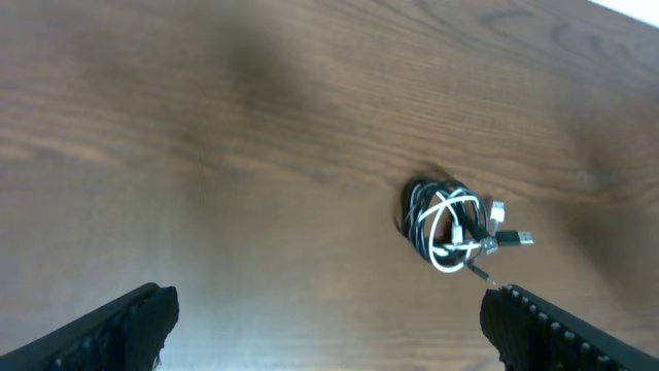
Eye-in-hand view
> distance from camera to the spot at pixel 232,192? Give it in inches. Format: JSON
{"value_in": 11.7}
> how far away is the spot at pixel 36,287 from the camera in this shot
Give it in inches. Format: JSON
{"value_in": 9.4}
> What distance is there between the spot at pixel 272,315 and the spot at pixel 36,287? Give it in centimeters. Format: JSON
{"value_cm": 17.4}
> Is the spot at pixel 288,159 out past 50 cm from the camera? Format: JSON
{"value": false}
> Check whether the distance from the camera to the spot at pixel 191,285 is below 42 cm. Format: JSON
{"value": true}
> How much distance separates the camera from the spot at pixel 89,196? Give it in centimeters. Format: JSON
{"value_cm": 25.9}
